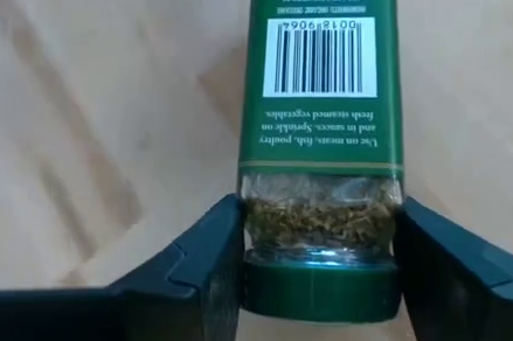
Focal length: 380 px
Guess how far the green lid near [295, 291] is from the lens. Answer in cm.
about 8.6cm
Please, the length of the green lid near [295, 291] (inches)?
about 1.5in
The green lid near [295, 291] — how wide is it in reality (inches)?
about 0.5in
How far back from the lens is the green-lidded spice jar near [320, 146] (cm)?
about 9.4cm
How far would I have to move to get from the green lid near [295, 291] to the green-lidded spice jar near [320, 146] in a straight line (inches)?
about 1.4in
